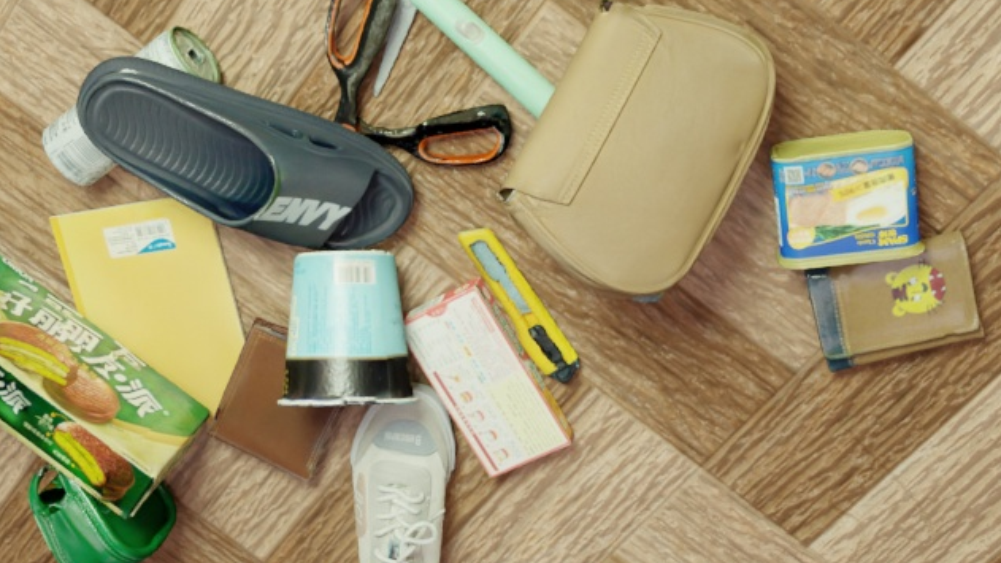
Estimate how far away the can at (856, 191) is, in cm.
104.8
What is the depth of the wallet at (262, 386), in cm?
122.4
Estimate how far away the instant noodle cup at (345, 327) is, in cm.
114.5
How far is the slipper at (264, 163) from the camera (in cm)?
109.8
